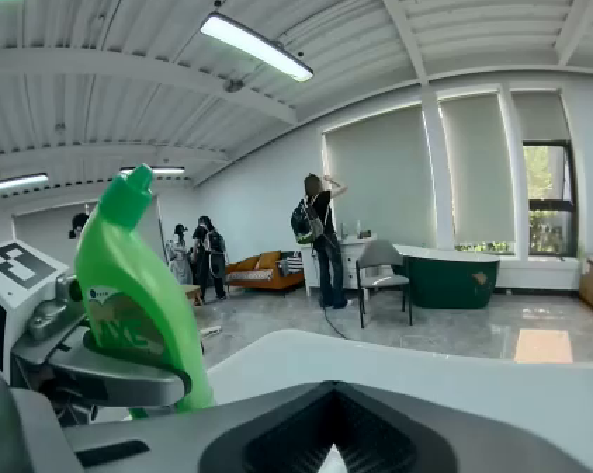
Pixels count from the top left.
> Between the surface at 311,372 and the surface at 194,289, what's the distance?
About 2.751 metres.
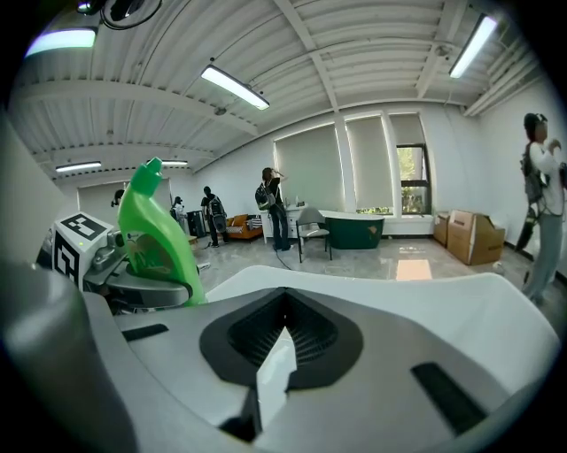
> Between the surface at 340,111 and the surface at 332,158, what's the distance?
About 1.064 metres.
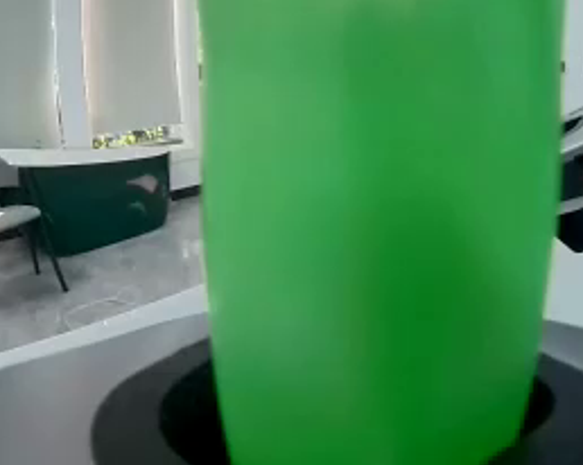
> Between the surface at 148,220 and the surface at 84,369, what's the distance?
About 1.890 metres.
